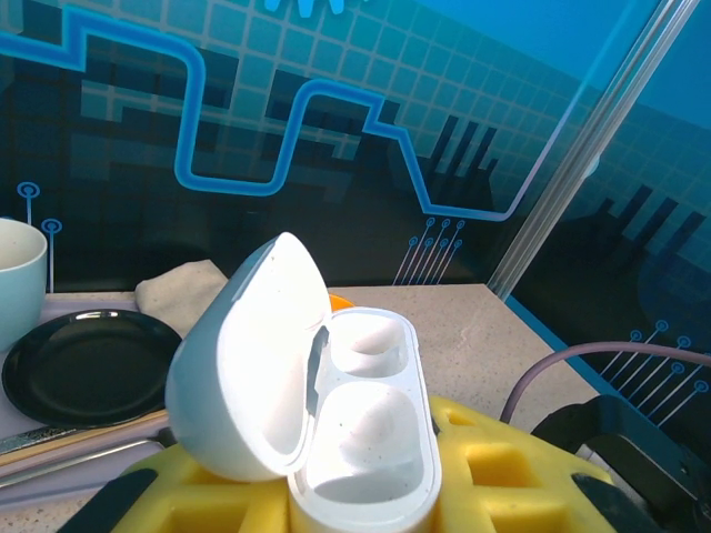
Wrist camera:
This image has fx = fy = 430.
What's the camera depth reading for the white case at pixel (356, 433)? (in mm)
Looks like 71 mm.
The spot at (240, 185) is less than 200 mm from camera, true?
no
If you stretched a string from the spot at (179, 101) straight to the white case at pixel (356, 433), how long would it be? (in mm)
446 mm
